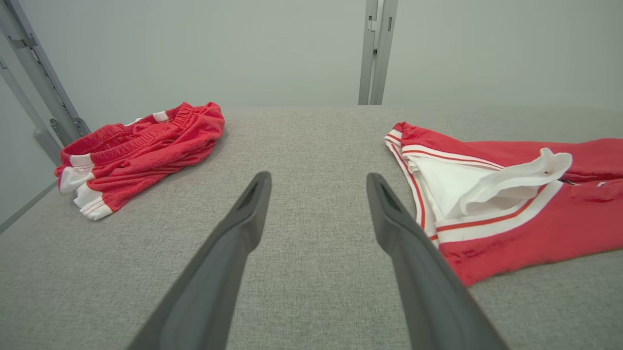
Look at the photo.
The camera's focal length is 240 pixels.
* **farther from lens, point [53, 201] or point [493, 41]:** point [493, 41]
* **point [53, 201] to point [493, 41] straight line (centimetres):** 102.3
* **range to point [255, 80] (centimetres):** 75.2
* **point [375, 80] camera range (centimetres):** 74.7
